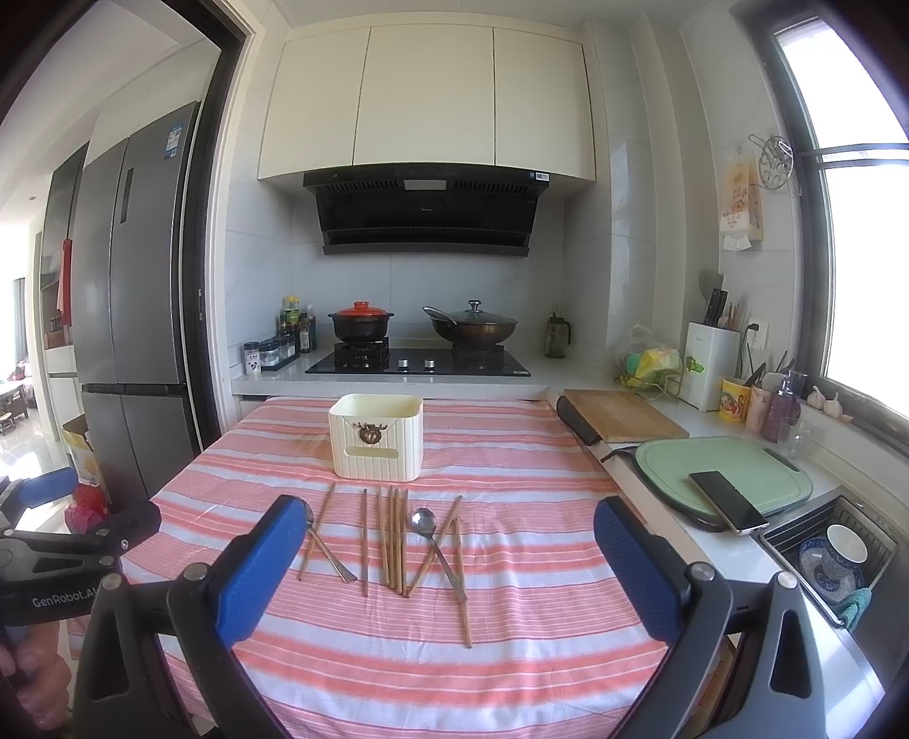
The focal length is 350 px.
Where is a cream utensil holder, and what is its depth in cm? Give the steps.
Position in the image: (376, 432)
Edges: (330, 437), (422, 437)
Apparent size = 422 − 330 = 92 px
Real size ≈ 16.6 cm
Distance from the camera = focal length × real size / apparent size = 350 × 16.6 / 92 = 63.2 cm
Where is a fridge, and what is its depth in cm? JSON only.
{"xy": [149, 376], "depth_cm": 93.8}
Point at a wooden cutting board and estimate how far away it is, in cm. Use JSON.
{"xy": [617, 414], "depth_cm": 75.2}
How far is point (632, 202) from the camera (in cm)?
96.3
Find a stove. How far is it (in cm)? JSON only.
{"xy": [370, 357], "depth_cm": 127.1}
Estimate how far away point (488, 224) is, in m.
1.311
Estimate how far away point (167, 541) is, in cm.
37.0
